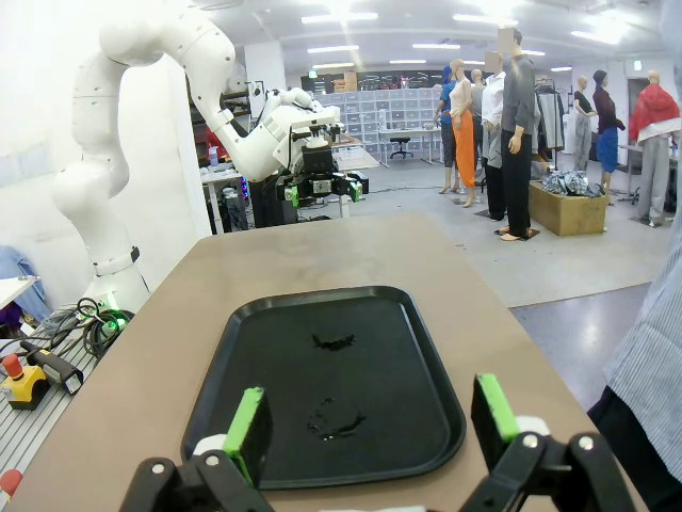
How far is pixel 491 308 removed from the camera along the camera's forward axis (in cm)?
47.9

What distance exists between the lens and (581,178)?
321.4cm

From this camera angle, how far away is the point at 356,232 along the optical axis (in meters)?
0.851

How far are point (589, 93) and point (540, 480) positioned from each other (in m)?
6.105

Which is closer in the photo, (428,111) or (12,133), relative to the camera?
(12,133)

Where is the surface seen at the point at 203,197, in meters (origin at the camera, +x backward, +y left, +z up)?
(-2.069, 0.733, 0.394)

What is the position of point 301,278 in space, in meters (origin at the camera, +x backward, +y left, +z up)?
(-0.654, 0.056, -0.018)

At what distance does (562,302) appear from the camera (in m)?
2.159

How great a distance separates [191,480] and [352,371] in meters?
0.329

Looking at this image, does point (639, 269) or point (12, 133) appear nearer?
point (12, 133)

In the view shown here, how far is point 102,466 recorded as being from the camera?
0.989 ft

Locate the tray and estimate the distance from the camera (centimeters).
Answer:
(426, 353), 41.0 centimeters

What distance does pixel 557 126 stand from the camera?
3.902m

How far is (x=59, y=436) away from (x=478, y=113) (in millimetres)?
4684

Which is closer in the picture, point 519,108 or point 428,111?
point 519,108

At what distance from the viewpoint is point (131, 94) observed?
5.351 ft

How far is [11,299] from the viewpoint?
855mm

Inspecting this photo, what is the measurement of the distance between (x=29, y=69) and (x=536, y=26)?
6.286 meters
